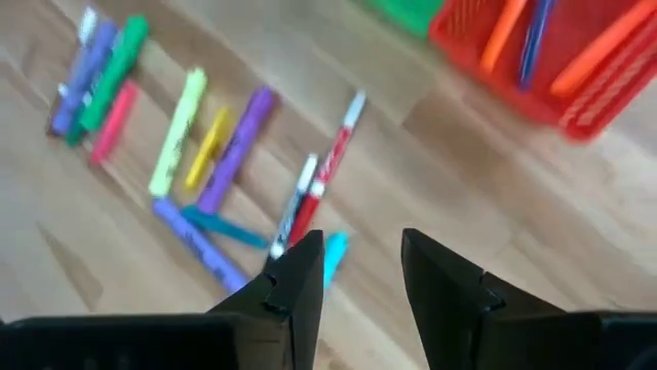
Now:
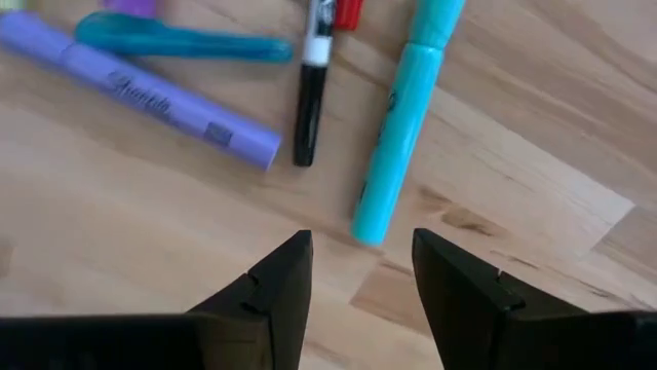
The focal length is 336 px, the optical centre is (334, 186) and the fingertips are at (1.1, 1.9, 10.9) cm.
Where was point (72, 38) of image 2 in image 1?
[179, 213]
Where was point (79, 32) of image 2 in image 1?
[183, 212]
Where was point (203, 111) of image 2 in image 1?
[217, 260]
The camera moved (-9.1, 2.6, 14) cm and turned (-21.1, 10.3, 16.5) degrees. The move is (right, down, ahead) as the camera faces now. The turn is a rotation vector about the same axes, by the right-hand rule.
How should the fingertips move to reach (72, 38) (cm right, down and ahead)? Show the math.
Match in image 1: (179, 213)
Lens distortion: small
Without the rotation = (179, 213) rotated by (21.1, -10.3, -16.5) degrees = (93, 143)
Disparity in y = 143 - 38 = 105 px
Pixels from centre = 143 - 186 = -43 px
Depth = (focal length * move down - pixels from centre * move ahead) / disparity = (336 * 2.6 - (-43) * 14) / 105 = (873.6 - (-602)) / 105 = 1475.6 / 105 = 14.1 cm
Right of the camera ≈ -11.2 cm
Down from the camera ≈ -6.3 cm
From the fingertips = (right, down, depth) - fingertips = (-11.2, -6.3, 14.1) - (1.1, 1.9, 10.9) = (-12.3, -8.2, 3.2) cm
Would the fingertips close on that exact spot? no
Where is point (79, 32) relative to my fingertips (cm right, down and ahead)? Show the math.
Match in image 1: (183, 212)
Lens distortion: small
Without the rotation = (183, 212) rotated by (21.1, -10.3, -16.5) degrees = (97, 141)
Disparity in y = 141 - 32 = 109 px
Pixels from centre = 141 - 186 = -45 px
Depth = (focal length * move down - pixels from centre * move ahead) / disparity = (336 * 2.6 - (-45) * 14) / 109 = (873.6 - (-630)) / 109 = 1503.6 / 109 = 13.8 cm
Right of the camera ≈ -10.7 cm
Down from the camera ≈ -6.4 cm
From the fingertips = (right, down, depth) - fingertips = (-10.7, -6.4, 13.8) - (1.1, 1.9, 10.9) = (-11.8, -8.3, 2.9) cm
Would the fingertips close on that exact spot? no
